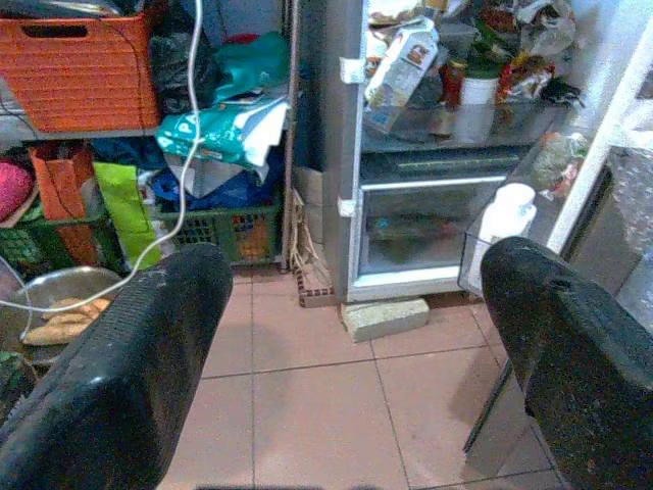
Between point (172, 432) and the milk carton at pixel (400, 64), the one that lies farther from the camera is the milk carton at pixel (400, 64).
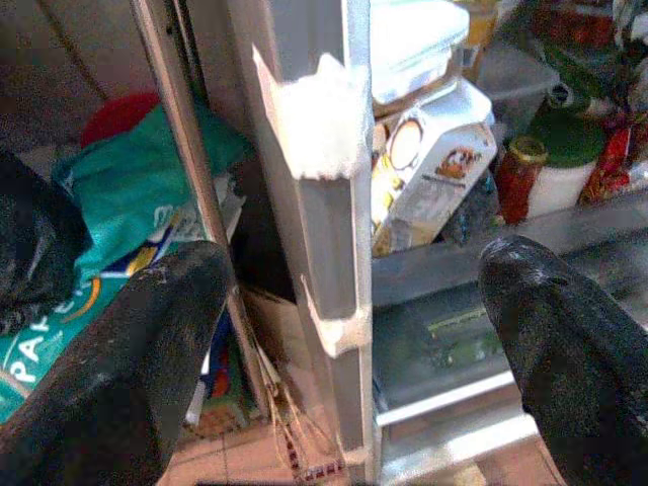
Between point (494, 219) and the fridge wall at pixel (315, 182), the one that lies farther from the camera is point (494, 219).
